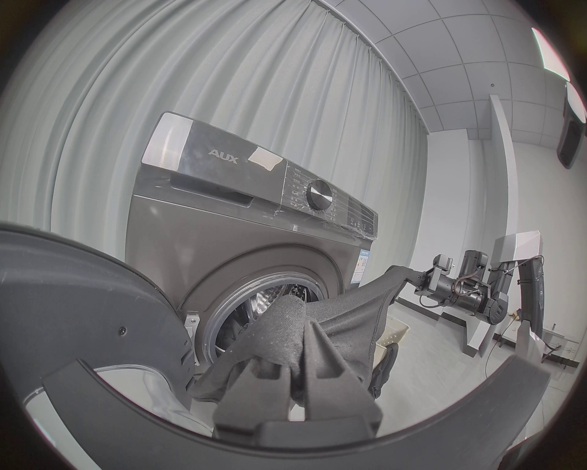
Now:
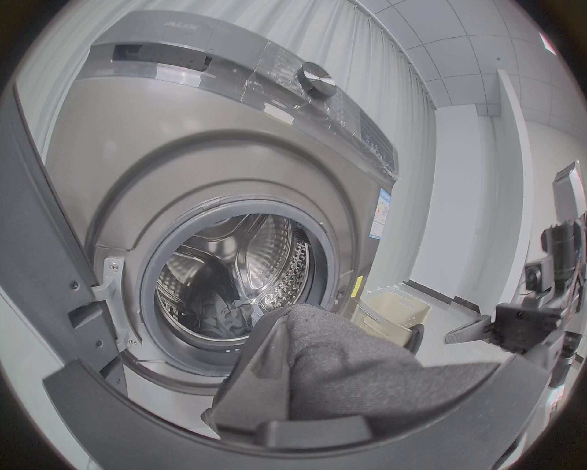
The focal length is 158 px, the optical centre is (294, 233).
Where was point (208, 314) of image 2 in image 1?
[227, 336]
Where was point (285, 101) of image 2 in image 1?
[298, 218]
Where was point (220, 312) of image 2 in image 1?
[237, 334]
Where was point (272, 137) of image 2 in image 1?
[289, 243]
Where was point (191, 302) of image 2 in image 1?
hidden
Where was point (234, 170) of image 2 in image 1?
[267, 264]
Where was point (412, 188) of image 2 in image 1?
[401, 214]
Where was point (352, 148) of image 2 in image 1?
[340, 233]
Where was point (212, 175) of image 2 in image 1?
[256, 269]
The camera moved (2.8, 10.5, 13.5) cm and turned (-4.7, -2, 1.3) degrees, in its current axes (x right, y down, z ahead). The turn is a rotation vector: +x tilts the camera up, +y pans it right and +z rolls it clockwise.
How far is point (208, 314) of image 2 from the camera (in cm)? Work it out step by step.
Match in image 1: (227, 336)
Lens distortion: too large to triangulate
Depth by eye ≈ 38.5 cm
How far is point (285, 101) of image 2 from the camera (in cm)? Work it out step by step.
Match in image 1: (298, 218)
Lens distortion: too large to triangulate
Depth by eye ≈ 15.6 cm
